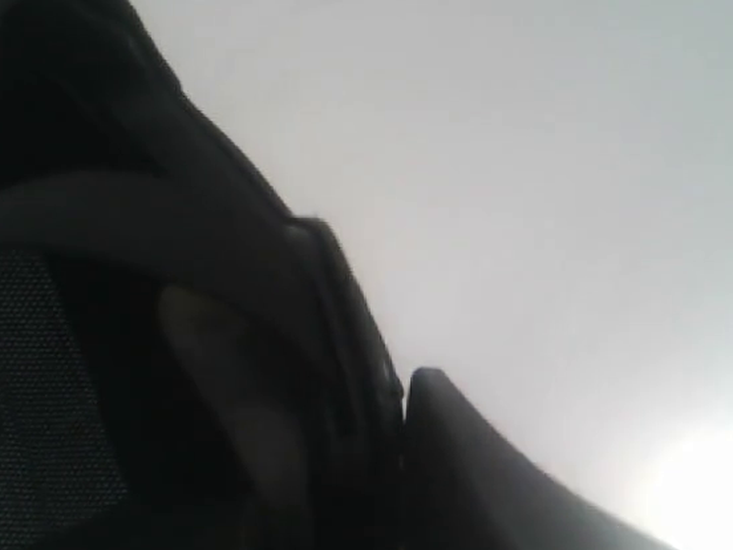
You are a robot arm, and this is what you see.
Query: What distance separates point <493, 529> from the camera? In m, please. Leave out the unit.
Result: 0.065
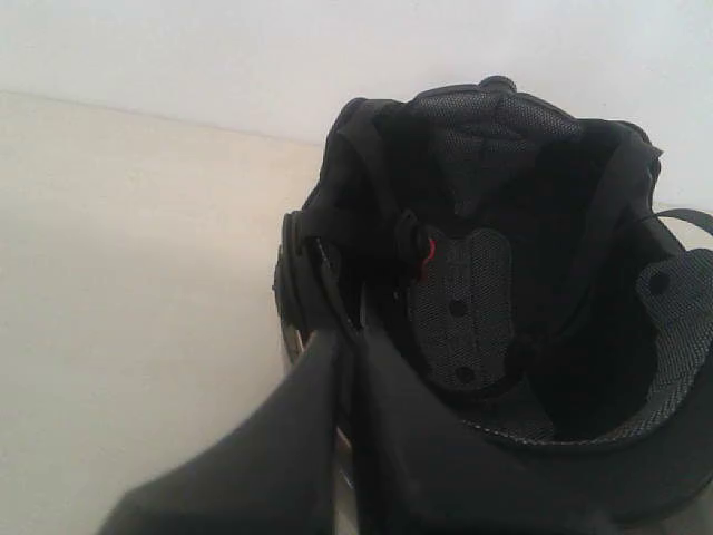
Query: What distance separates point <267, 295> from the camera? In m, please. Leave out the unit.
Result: 0.429
